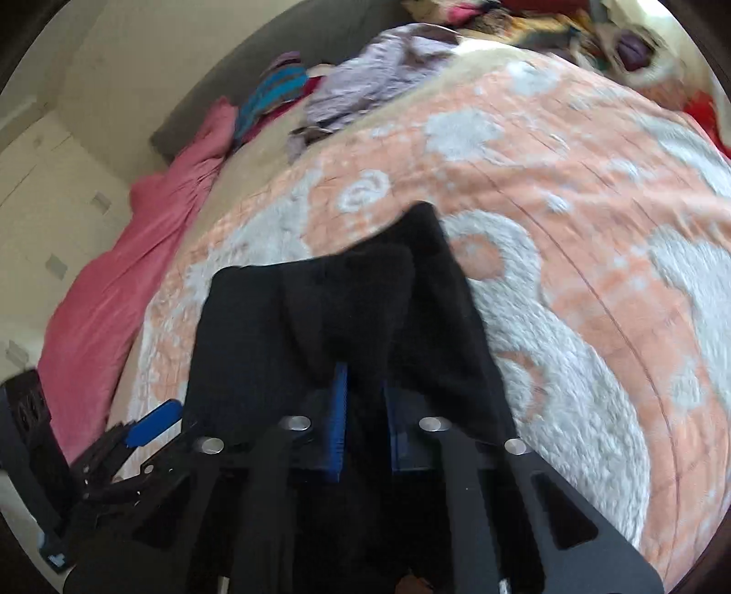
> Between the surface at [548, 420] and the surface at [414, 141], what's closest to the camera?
The surface at [548, 420].
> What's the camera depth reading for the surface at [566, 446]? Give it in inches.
Around 3.5 inches.
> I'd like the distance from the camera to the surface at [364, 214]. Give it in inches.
Around 11.0 inches.
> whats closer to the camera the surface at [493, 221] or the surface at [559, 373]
The surface at [559, 373].
